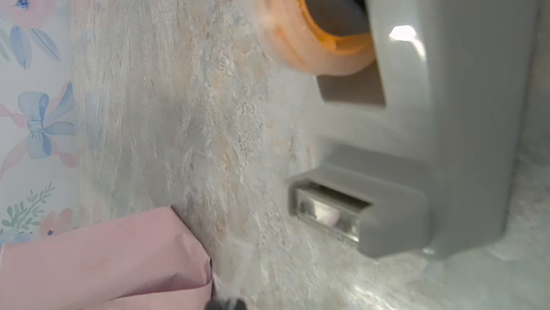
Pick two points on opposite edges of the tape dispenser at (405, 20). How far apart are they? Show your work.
Real size ≈ 7.1 cm
Edges: (253, 6), (535, 32)
Size in the image = √((535 - 253)² + (32 - 6)²) = 283 px
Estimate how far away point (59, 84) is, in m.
0.832
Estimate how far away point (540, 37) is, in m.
0.091
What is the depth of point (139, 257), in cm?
24.9
